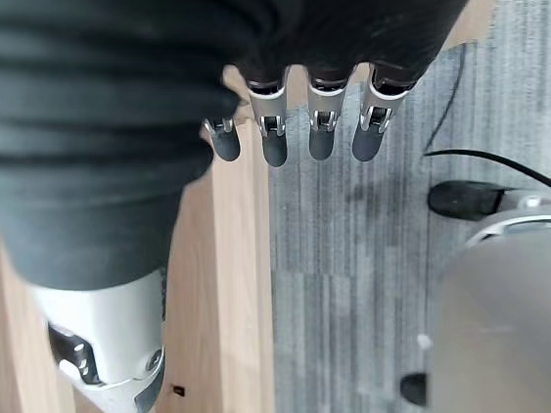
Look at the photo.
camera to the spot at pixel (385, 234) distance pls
24.5 inches
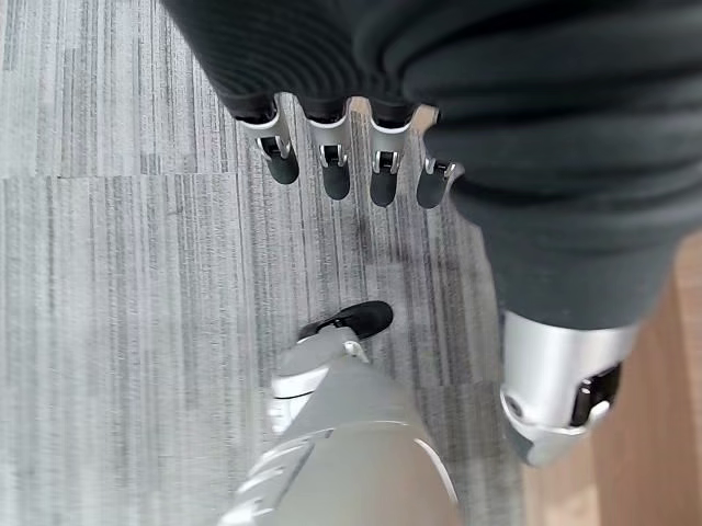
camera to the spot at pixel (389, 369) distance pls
25.8 inches
